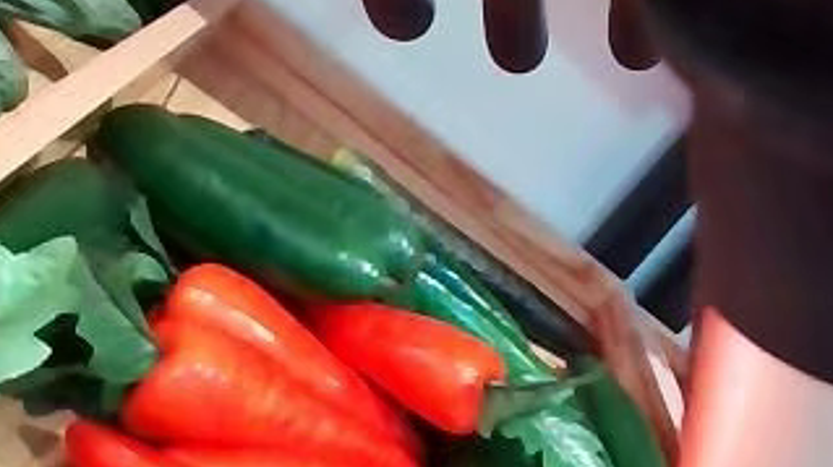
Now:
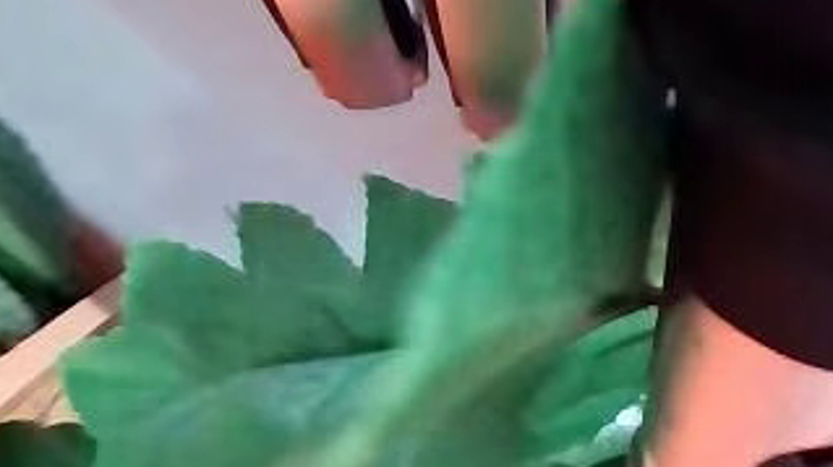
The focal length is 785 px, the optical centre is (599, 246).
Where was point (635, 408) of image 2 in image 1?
hidden
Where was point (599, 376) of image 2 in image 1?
out of view
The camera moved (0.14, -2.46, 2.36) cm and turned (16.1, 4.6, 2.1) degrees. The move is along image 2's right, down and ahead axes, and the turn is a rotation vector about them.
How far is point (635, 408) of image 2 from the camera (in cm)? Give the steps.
Same point in image 1: hidden, so can't triangulate
Estimated depth ≈ 11.6 cm
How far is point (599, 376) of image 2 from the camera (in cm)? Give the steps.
Same point in image 1: out of view, so can't triangulate
Estimated depth ≈ 11.5 cm
